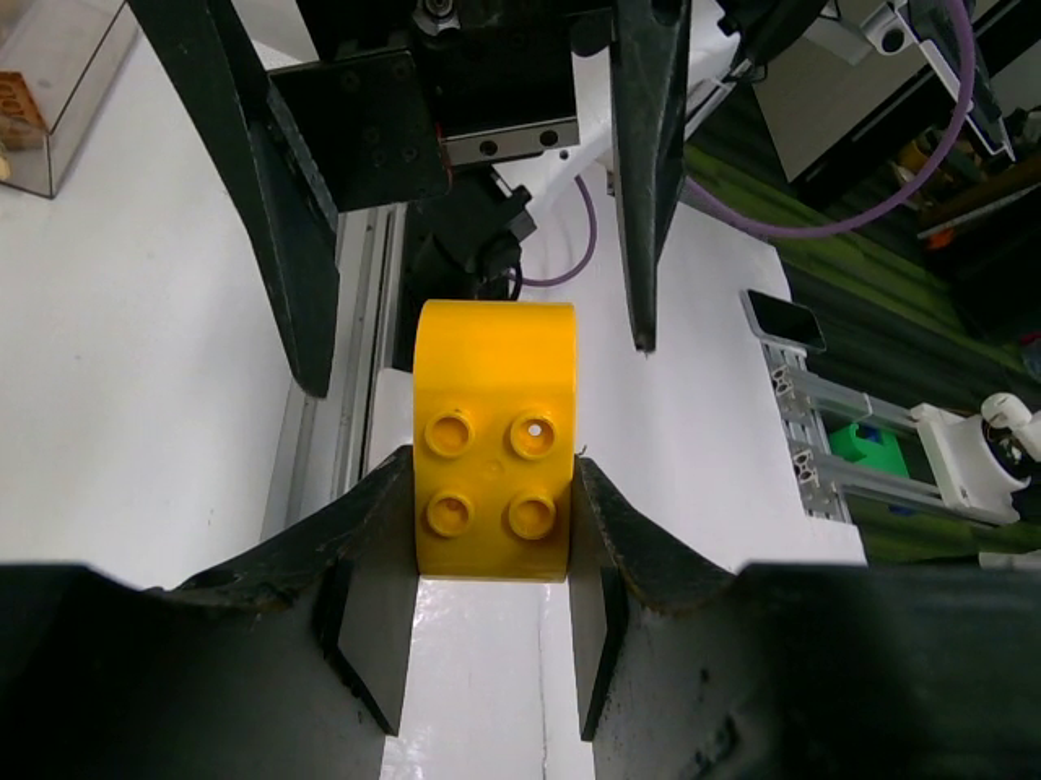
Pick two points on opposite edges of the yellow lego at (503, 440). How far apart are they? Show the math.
Physical span ~ 3.2 cm
Edge pixels: (415, 438), (573, 442)
Apparent span = sqrt((573 - 415)**2 + (442 - 438)**2) = 158 px
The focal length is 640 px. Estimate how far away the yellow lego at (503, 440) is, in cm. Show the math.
Depth = focal length * physical span / apparent span = 640 * 3.2 / 158 = 13.0 cm
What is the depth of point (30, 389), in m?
0.397
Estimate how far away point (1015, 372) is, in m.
3.717
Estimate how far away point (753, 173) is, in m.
3.178
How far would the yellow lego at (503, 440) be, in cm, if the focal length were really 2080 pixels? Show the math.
Depth = focal length * physical span / apparent span = 2080 * 3.2 / 158 = 42.1 cm
